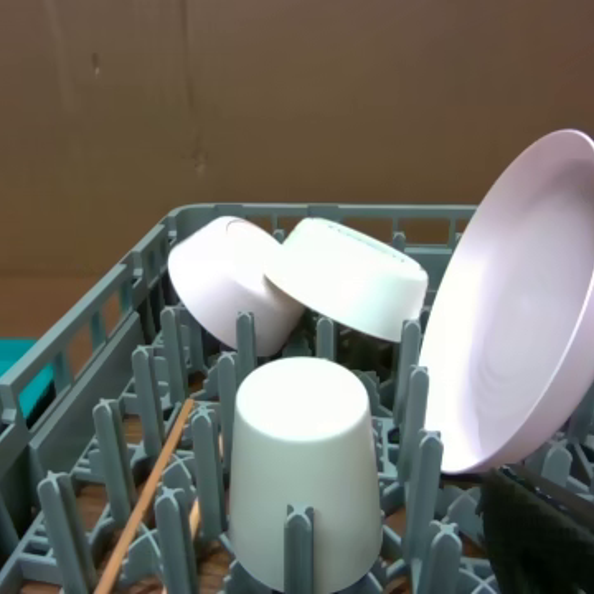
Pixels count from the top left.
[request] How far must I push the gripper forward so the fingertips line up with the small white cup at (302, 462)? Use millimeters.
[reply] about 86mm
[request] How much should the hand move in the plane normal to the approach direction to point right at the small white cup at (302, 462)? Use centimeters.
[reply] 2.7cm right and 7.1cm down
